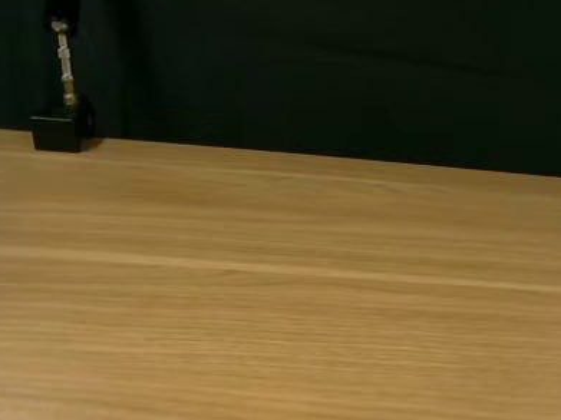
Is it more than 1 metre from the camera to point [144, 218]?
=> no
